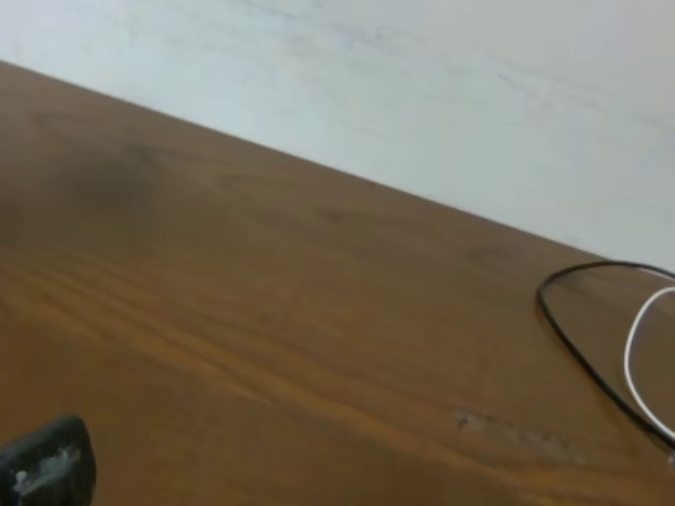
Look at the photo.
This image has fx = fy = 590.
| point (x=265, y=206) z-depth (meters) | 0.534 |
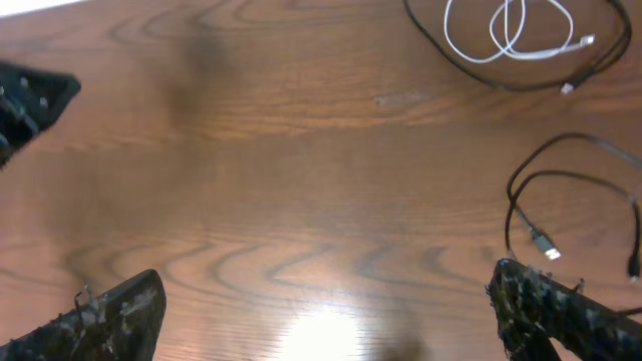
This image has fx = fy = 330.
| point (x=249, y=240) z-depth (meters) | 0.520 |
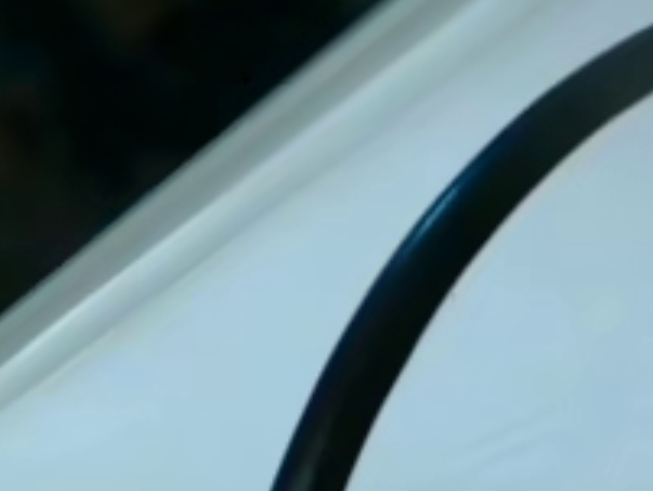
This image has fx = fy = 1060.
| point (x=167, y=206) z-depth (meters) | 0.552 |
